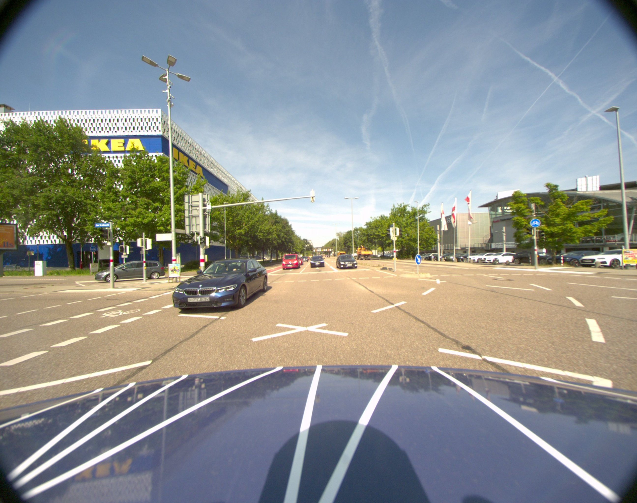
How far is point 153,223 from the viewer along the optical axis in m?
24.8

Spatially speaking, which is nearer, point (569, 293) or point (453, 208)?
point (569, 293)

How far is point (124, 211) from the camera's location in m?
24.4

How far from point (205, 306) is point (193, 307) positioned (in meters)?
0.27

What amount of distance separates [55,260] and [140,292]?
49.9 meters

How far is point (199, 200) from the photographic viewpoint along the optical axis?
15.9 meters

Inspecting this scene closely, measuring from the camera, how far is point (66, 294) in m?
11.0

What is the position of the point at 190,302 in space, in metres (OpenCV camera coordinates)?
(-3.33, 1.26, 5.77)

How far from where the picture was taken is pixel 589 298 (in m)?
6.89

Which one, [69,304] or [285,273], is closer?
[69,304]

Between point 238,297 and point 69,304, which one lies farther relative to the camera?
point 69,304

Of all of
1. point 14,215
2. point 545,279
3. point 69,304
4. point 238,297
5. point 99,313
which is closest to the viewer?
point 238,297

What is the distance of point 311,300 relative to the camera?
7978 mm

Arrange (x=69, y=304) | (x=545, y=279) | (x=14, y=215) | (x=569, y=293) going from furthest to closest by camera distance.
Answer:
(x=14, y=215), (x=545, y=279), (x=69, y=304), (x=569, y=293)

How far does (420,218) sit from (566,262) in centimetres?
3111

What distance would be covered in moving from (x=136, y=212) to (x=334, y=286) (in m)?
26.3

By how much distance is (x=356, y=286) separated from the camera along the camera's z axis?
1069cm

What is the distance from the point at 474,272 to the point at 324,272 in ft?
37.4

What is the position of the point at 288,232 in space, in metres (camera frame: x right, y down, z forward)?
(-9.64, -6.40, 68.51)

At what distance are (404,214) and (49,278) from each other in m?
53.8

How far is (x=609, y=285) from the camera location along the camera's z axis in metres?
9.52

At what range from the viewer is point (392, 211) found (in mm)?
56595

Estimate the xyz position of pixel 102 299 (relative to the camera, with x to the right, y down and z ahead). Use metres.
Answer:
(-9.45, 1.95, 9.71)
